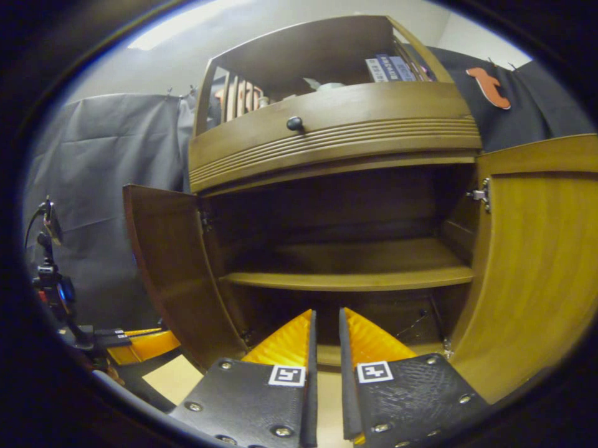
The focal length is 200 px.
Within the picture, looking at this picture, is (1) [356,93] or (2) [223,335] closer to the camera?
(1) [356,93]

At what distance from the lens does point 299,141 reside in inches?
11.35

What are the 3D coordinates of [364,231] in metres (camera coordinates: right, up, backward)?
(0.215, -0.029, -0.629)

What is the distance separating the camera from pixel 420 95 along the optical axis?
0.659 feet

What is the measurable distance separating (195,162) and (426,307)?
891 mm

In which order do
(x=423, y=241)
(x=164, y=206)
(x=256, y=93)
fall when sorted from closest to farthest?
1. (x=164, y=206)
2. (x=423, y=241)
3. (x=256, y=93)

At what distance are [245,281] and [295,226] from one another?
13.58 inches

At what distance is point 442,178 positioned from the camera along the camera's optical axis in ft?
1.355

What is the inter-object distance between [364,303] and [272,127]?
2.485ft

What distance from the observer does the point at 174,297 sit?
1.040 ft

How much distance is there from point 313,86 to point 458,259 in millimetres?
641

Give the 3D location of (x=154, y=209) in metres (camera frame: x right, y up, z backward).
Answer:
(-0.278, 0.033, -0.308)

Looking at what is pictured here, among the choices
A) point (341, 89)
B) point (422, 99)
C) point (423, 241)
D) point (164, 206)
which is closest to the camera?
point (422, 99)

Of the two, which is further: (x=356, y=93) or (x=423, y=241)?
(x=423, y=241)

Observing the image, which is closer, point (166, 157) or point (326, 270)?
point (326, 270)

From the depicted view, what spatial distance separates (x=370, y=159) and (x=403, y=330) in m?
0.600

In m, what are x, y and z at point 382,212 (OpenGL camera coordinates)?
(0.266, 0.043, -0.596)

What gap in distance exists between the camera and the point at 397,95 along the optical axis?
21.5cm

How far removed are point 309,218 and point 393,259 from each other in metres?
0.350

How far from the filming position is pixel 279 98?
0.651 m

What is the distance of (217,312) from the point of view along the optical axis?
417mm

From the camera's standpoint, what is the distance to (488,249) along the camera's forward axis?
0.194 m

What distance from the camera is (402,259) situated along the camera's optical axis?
41.1 cm
